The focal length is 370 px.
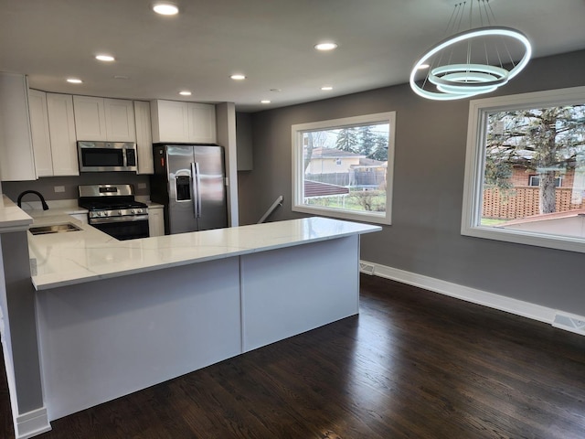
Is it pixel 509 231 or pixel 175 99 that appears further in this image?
pixel 175 99

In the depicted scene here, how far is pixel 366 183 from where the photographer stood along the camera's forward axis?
17.1ft

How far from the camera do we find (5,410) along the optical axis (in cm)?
226

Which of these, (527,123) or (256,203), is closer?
(527,123)

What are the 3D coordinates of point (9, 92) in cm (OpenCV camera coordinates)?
(-284, -127, 376)

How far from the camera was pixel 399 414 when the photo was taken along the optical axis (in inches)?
87.0

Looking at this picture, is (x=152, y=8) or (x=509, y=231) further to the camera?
(x=509, y=231)

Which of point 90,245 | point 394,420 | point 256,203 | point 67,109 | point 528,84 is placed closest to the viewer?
point 394,420

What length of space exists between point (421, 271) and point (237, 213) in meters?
2.89

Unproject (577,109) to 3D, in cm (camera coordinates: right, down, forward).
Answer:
(249, -96, 327)

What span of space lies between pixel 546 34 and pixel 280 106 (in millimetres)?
4025

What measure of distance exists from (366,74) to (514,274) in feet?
8.16

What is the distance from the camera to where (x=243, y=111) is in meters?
6.53

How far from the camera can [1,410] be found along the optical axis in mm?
2262

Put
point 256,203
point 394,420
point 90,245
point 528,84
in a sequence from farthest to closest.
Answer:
1. point 256,203
2. point 528,84
3. point 90,245
4. point 394,420

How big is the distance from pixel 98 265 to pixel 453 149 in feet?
11.6

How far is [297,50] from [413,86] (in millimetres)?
1083

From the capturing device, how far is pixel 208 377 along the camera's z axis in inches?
103

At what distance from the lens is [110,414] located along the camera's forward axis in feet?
7.27

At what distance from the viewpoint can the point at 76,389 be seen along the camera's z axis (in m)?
2.22

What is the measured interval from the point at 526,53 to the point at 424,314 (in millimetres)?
2501

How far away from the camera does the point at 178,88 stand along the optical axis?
4.47 metres

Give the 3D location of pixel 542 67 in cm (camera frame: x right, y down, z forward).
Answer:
(223, -136, 334)
